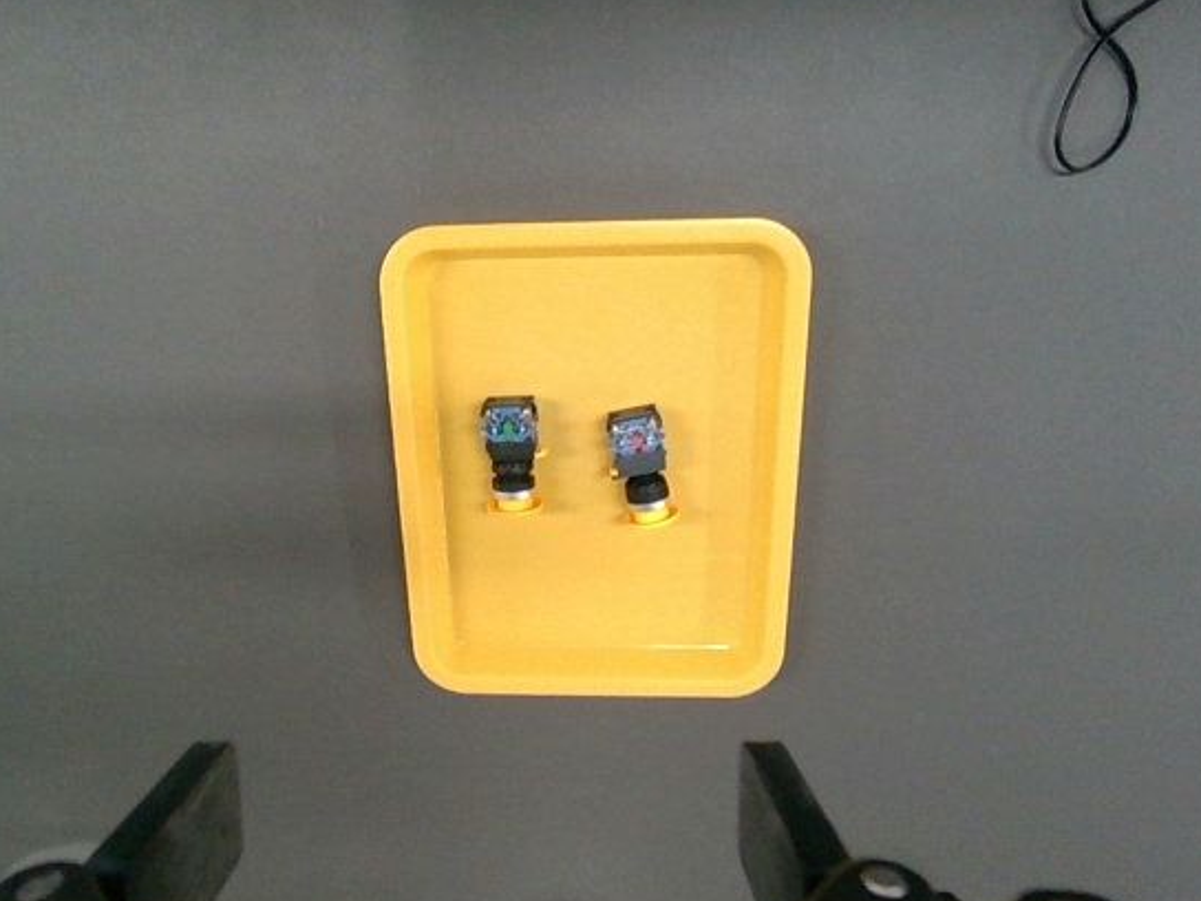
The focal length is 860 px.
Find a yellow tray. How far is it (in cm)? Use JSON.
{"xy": [594, 319], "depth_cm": 56.1}
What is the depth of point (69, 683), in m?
0.695
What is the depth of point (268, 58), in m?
0.527
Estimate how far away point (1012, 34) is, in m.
0.490
